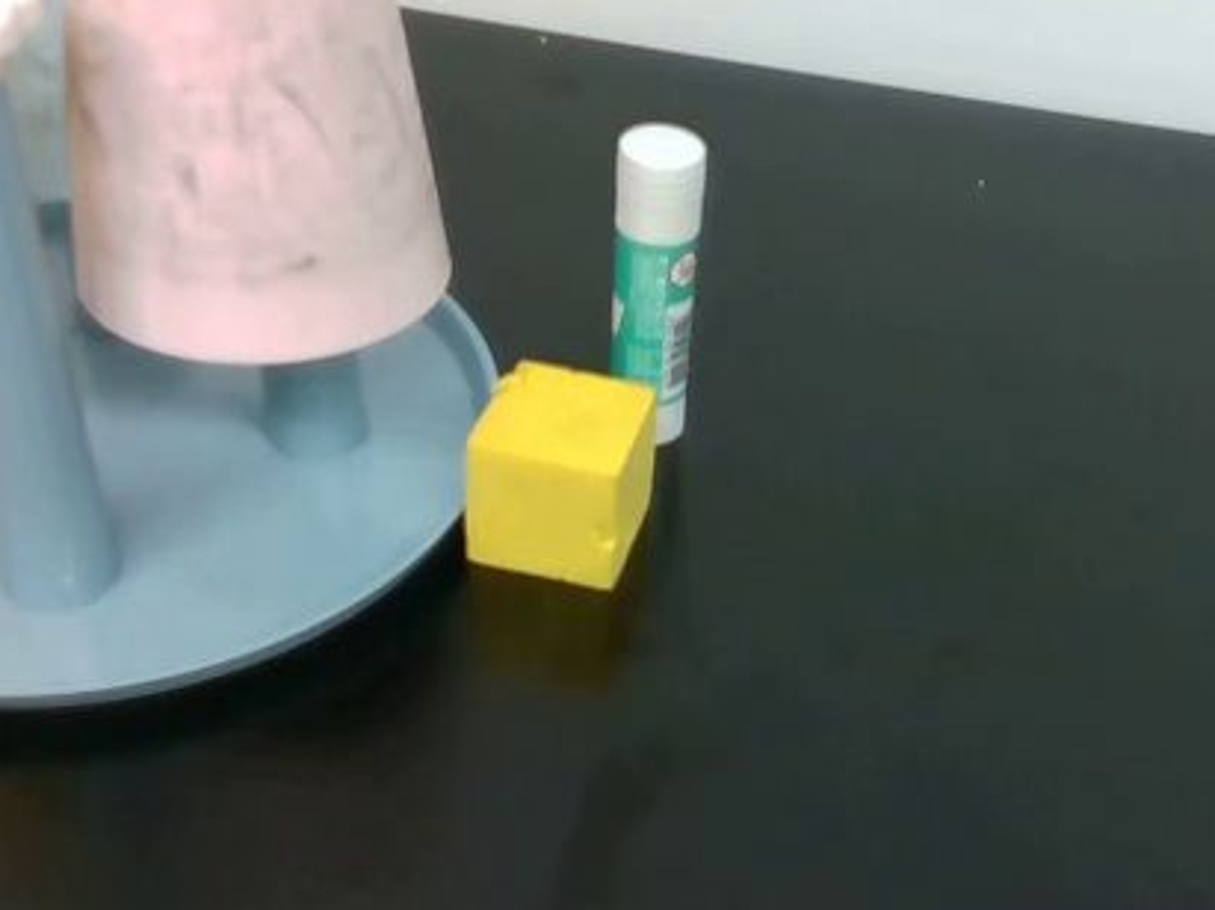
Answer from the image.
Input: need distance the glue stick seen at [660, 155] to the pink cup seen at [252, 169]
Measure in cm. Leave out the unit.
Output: 9.4
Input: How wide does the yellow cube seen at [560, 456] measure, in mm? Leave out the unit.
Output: 41
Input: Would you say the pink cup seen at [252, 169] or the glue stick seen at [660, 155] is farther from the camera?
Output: glue stick
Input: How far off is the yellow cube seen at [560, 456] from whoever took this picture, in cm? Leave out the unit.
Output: 36.6
